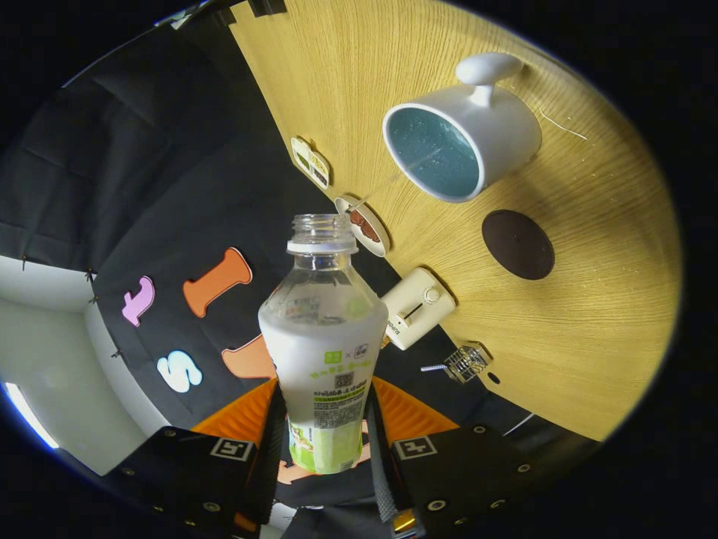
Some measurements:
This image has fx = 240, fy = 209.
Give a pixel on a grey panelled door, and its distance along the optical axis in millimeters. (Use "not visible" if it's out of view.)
not visible

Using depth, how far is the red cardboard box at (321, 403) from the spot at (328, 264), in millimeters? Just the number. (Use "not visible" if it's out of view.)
not visible

what is distance of the spot at (494, 260) to the camera
Answer in millimeters. Just the number.
321

In this picture, how far from the camera is the spot at (396, 249), in millimeters? Just the number.
612

